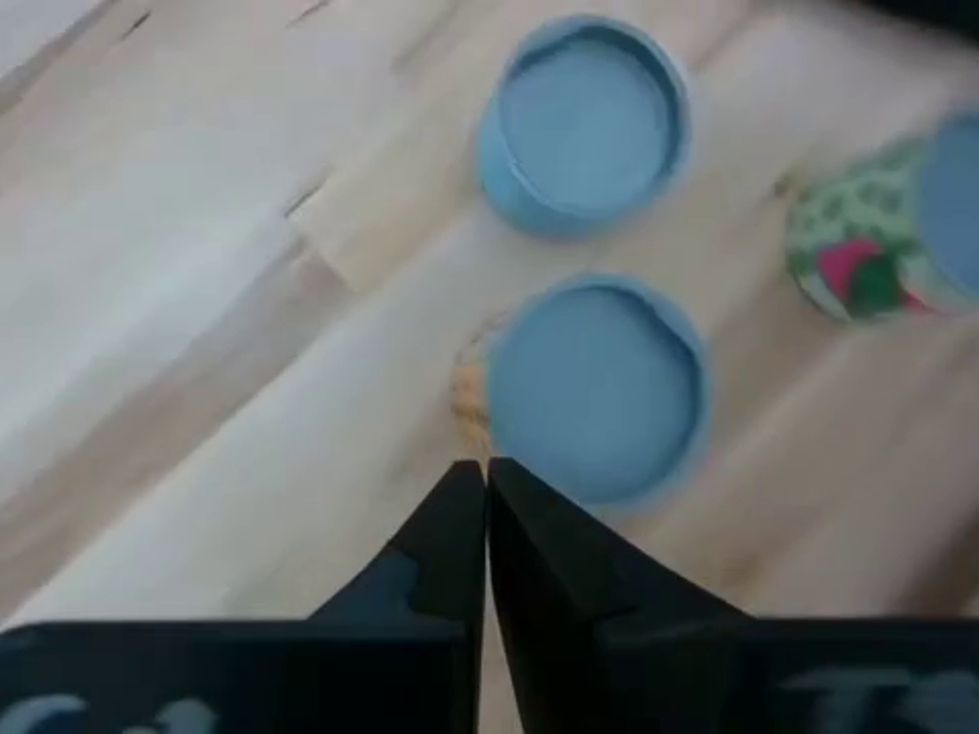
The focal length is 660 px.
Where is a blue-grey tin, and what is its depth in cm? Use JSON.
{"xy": [586, 125], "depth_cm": 21.3}
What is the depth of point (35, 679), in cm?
3.6
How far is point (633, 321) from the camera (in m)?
0.18
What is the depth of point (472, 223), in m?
0.23
